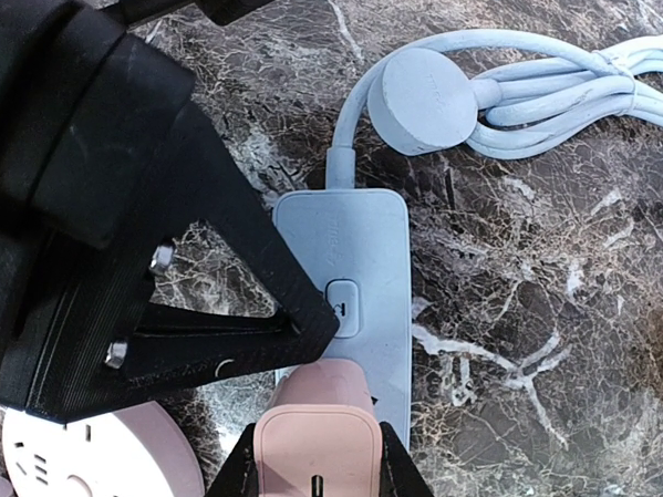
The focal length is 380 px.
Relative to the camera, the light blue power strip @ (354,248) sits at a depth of 0.118 metres.
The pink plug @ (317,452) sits 0.072 metres from the camera.
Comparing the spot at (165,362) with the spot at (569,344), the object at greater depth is the spot at (569,344).
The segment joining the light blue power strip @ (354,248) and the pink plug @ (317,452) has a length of 0.063 metres.
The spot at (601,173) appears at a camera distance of 0.144 metres.
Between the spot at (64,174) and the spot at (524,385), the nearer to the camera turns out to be the spot at (64,174).
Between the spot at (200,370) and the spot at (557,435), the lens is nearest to the spot at (200,370).
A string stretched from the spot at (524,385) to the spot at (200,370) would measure 0.129 metres.
